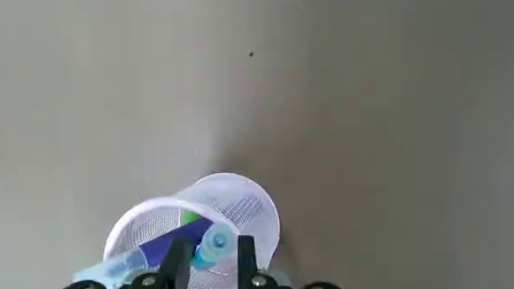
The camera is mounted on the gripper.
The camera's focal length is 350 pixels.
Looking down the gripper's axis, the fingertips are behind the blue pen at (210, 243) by 1.8 cm.
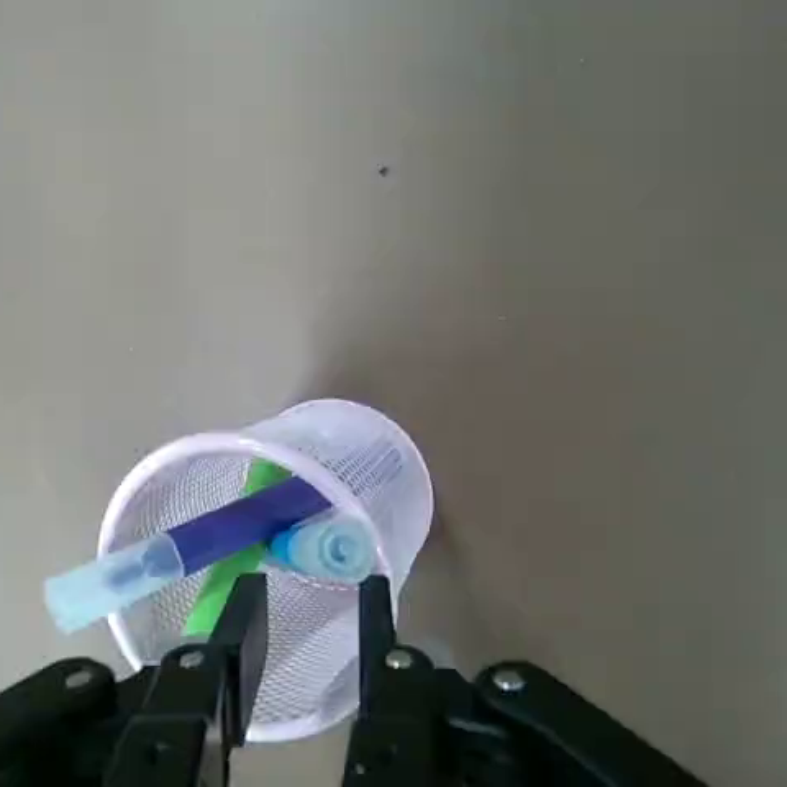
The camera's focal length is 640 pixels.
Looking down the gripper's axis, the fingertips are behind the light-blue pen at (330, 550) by 3.2 cm.
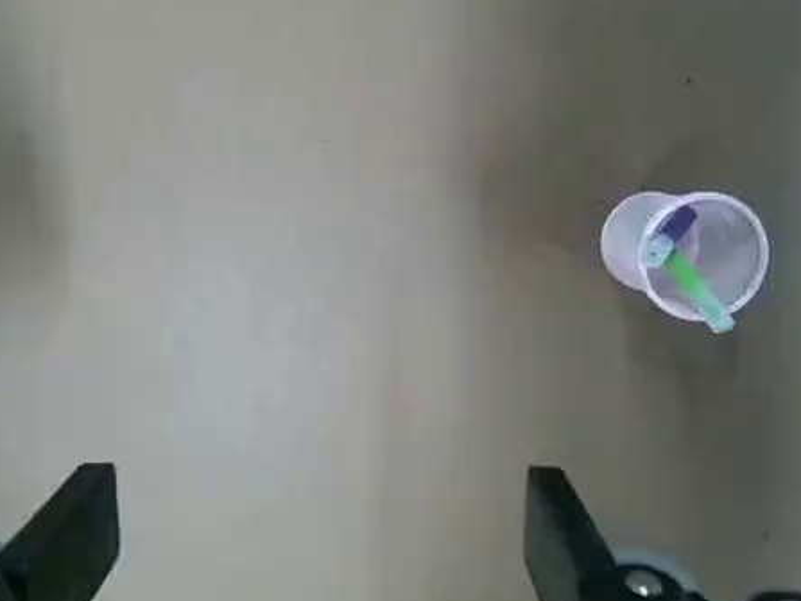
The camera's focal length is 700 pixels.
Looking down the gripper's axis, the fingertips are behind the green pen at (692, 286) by 33.4 cm.
